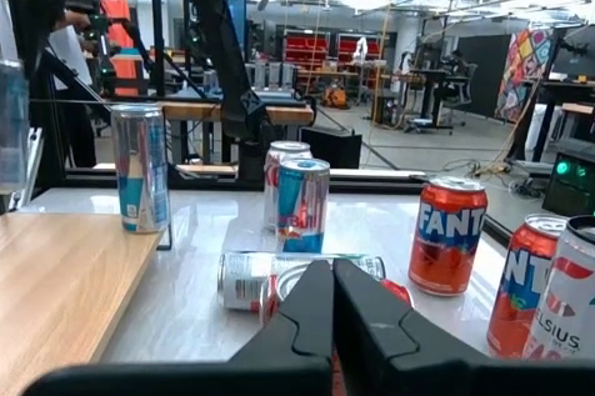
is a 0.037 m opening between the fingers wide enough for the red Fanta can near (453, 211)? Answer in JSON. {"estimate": false}
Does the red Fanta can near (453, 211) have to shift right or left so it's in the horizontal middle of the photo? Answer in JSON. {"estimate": "left"}
